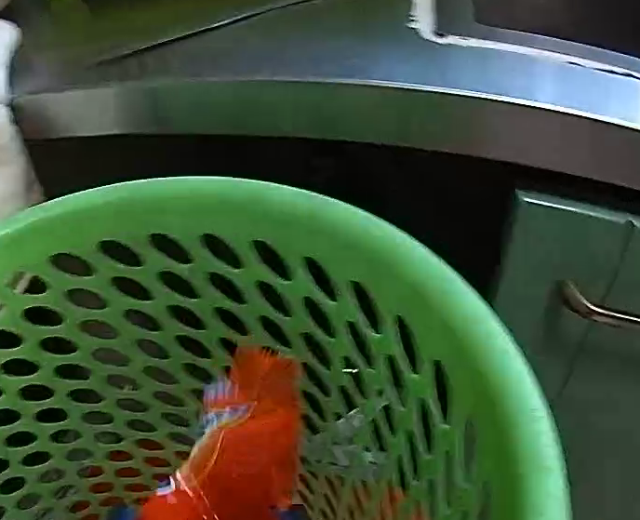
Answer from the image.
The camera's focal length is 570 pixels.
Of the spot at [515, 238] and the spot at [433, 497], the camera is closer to the spot at [433, 497].
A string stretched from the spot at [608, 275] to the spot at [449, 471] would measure 156 millimetres.
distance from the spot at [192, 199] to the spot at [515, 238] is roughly 157 millimetres
